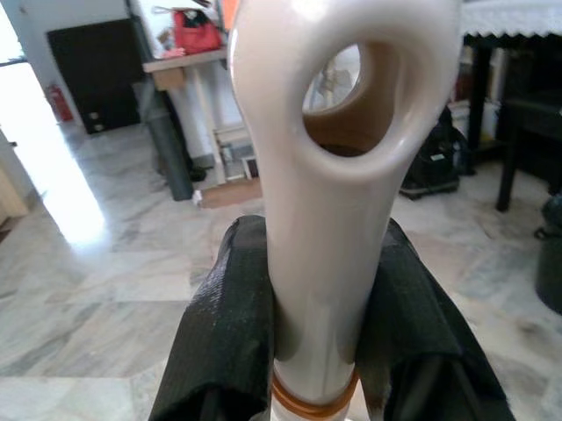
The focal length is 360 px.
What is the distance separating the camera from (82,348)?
1155mm

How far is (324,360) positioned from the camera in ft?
0.243

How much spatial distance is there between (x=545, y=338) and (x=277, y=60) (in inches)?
46.89

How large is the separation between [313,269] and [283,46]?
3.6cm

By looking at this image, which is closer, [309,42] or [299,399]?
[309,42]

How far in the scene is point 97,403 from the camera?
3.227 ft

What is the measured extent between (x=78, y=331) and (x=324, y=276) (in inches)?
56.00

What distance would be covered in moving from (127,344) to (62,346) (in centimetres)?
23.1

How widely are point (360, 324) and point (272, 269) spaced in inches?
0.91

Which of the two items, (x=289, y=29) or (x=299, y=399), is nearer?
(x=289, y=29)

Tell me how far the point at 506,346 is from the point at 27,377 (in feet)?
4.543

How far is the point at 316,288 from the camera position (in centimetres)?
6.2

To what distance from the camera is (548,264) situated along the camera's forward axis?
0.984 meters

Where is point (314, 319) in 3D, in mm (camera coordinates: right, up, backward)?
(6, -20, -66)

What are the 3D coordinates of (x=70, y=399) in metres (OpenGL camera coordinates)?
(-0.602, -0.537, -1.005)

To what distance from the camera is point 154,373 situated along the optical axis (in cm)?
103.5

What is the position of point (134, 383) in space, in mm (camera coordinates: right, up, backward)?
(-428, -499, -1016)

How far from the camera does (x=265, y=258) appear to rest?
0.070m

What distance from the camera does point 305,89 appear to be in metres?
0.062

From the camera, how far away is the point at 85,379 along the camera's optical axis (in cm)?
105.2
